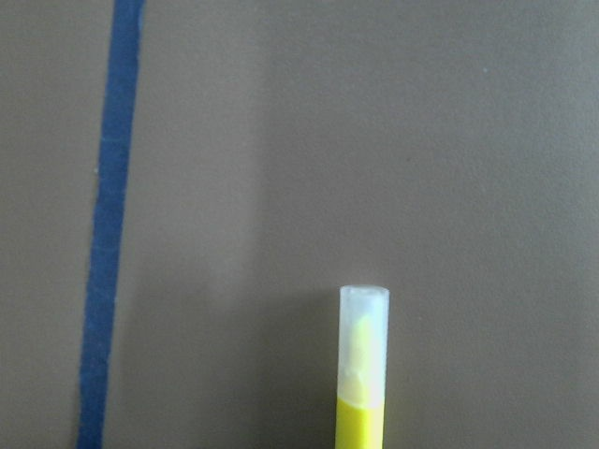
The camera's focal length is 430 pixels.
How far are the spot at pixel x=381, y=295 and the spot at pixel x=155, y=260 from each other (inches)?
3.0 in
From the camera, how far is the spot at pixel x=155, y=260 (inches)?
5.8 in
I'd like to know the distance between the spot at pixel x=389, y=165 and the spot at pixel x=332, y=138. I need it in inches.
0.8 in
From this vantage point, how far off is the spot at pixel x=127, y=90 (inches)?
5.6 in
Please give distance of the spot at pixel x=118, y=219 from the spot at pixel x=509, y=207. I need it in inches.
5.2 in
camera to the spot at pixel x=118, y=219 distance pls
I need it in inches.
5.7 in
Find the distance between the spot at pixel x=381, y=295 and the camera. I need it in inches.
5.6 in
